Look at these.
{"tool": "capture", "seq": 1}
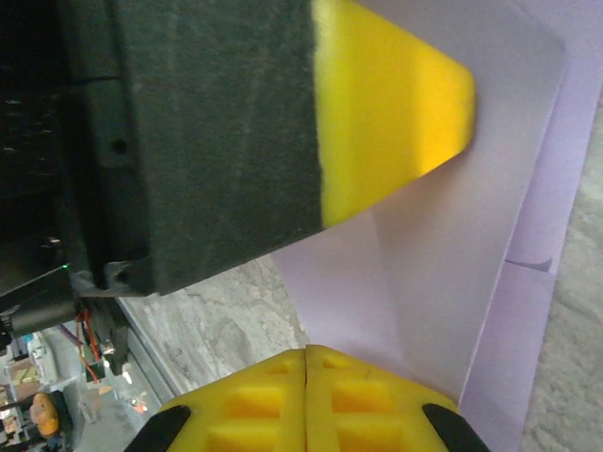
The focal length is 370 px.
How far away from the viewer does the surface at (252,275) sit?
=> 15.4 cm
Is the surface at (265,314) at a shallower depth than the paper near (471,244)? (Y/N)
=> N
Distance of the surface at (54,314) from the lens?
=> 32.8 cm
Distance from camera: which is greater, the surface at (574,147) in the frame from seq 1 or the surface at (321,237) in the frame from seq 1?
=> The surface at (321,237) in the frame from seq 1
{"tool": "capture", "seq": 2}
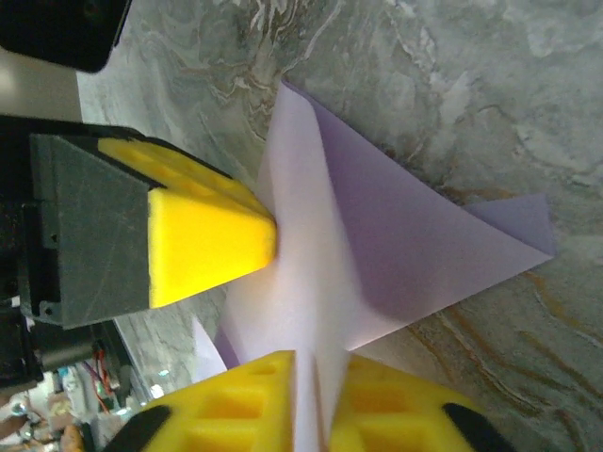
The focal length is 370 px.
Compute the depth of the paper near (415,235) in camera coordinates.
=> 8.4 cm
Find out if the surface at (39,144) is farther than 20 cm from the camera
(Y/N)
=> N
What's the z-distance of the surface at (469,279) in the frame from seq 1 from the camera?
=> 8.8 cm
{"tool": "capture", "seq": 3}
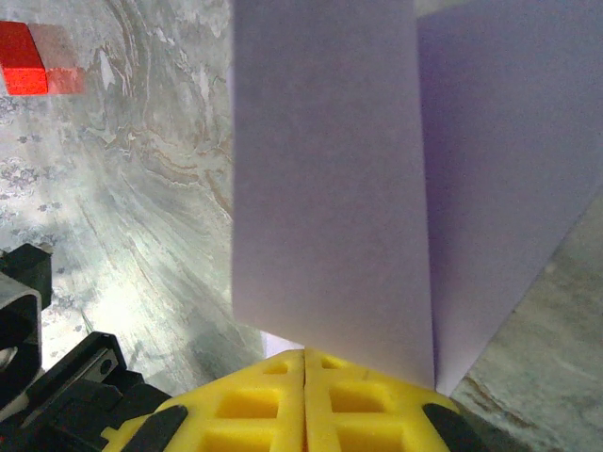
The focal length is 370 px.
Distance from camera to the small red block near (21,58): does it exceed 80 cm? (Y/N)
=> N
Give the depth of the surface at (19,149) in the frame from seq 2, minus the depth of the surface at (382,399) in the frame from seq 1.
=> 3.9 cm
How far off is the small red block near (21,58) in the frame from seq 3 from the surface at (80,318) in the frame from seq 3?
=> 52.0 cm
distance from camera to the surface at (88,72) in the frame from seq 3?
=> 20.6 cm
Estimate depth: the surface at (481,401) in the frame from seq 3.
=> 6.1 cm
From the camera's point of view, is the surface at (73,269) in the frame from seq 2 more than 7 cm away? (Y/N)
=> Y
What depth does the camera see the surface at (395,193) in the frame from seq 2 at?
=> 8.7 cm
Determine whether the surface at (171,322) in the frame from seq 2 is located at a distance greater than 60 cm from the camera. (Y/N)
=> N
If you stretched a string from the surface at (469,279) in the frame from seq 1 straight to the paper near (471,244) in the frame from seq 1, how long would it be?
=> 0.9 cm
